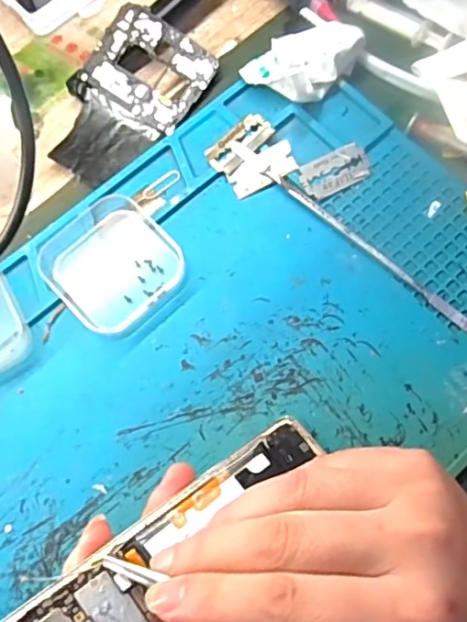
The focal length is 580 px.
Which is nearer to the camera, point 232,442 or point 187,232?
point 232,442

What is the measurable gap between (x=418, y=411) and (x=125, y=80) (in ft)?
0.852

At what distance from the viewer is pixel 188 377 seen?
1.018 ft

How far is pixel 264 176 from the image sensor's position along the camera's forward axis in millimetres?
338

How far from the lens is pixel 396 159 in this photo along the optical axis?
33.2cm

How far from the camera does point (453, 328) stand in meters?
0.296

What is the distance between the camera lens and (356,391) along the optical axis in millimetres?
295

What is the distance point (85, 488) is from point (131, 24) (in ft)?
0.887

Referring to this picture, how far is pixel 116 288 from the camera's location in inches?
12.92

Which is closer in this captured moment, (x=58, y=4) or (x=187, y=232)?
(x=187, y=232)

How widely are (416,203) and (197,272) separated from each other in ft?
0.426

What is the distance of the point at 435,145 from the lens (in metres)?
0.327

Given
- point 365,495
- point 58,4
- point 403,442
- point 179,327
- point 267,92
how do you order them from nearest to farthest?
point 365,495, point 403,442, point 179,327, point 267,92, point 58,4

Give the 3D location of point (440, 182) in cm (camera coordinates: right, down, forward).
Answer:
(12.0, -7.4, 32.3)

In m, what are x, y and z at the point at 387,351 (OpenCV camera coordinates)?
(0.081, 0.021, 0.298)

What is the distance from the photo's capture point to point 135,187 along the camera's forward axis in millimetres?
347

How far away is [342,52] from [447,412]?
0.706 ft

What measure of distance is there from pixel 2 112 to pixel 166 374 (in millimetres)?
208

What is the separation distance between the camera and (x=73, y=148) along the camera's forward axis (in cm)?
36.2

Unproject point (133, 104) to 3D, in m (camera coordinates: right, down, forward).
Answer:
(-0.060, -0.126, 0.362)

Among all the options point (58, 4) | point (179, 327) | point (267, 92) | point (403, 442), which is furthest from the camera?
point (58, 4)

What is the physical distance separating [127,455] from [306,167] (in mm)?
184

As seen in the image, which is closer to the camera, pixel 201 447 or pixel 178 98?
pixel 201 447
